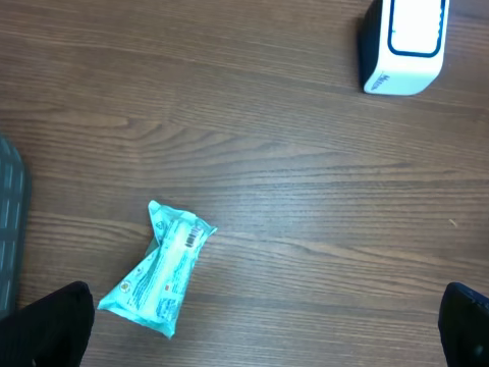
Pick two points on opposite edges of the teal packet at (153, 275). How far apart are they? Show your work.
Actual size ≈ 12.2 cm
Edges: (135, 321), (181, 210)
Size in pixels = √((181 − 135)² + (321 − 210)²) = 120 px
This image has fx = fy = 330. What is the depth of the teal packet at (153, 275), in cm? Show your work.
Depth = focal length × actual size / size in pixels = 330 × 12.2 / 120 = 33.5 cm
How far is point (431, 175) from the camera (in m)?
0.455
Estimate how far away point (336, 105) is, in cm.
44.9
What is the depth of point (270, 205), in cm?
40.9
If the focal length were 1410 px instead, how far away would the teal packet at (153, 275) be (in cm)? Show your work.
Depth = focal length × actual size / size in pixels = 1410 × 12.2 / 120 = 143.3 cm
